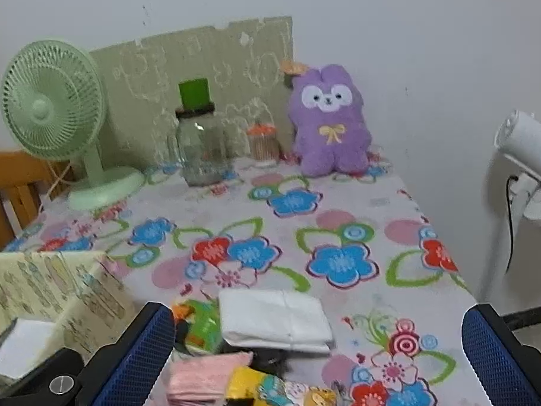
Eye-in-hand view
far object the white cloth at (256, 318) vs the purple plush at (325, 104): the purple plush
